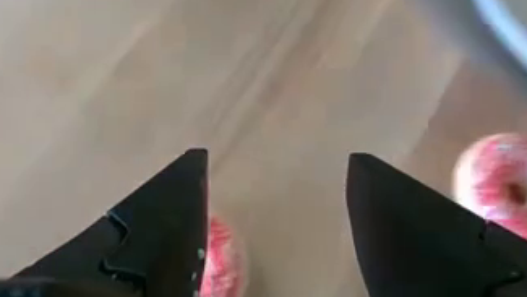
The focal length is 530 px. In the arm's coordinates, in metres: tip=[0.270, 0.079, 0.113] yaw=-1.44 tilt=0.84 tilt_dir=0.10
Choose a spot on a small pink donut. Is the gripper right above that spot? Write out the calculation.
Small pink donut: at (513, 185)
Where the gripper would land: (261, 268)
Error right in the picture ≈ 0.104 m
Error up in the picture ≈ 0.030 m
Picture right, in the arm's axes = (cos(yaw), sin(yaw)) = (cos(-1.44), sin(-1.44)) = (0.130, -0.991)
Picture up, in the arm's axes = (-sin(yaw), cos(yaw)) = (0.991, 0.130)
Move = error right * picture right + error up * picture up = 0.104 * (0.130, -0.991) + 0.030 * (0.991, 0.130) = (0.043, -0.099) m
Goal = tip + move = (0.270, 0.079) + (0.043, -0.099) = (0.313, -0.020) m
Length of the move = sqrt(0.043^2 + (-0.099)^2) = 0.108 m
Lined up (within 0.02 m)? 0.108 >= 0.02, so no
